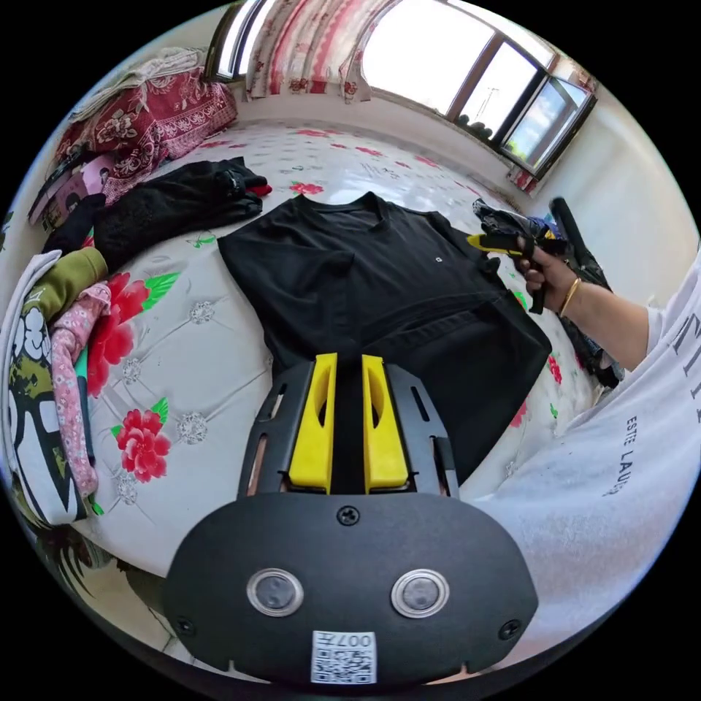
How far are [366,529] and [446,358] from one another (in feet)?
0.902

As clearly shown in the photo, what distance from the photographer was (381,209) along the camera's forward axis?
15.85 inches

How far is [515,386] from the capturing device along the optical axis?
0.990ft

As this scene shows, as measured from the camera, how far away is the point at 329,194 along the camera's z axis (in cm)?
41.3

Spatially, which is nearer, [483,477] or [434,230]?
[483,477]

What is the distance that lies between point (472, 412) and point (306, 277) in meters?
0.303

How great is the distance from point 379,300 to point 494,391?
0.775ft

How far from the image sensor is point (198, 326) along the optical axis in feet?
0.692

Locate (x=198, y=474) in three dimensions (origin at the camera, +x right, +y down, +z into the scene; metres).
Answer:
(-0.155, 0.117, 0.151)

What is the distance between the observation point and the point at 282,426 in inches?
3.00

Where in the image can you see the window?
(467, 73)

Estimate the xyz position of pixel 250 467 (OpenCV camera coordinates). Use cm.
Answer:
(-3.7, 4.0, 6.2)

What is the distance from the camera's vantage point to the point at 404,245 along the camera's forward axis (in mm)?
375

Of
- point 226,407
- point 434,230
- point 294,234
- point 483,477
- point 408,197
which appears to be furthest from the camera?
point 408,197

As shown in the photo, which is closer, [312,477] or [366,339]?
[312,477]

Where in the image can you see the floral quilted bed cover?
(182, 365)

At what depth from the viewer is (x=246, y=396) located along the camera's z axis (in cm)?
19.9

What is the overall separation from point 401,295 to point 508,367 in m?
0.236

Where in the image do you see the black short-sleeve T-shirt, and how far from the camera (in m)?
(380, 292), 0.302 m

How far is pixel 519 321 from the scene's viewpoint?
1.258ft
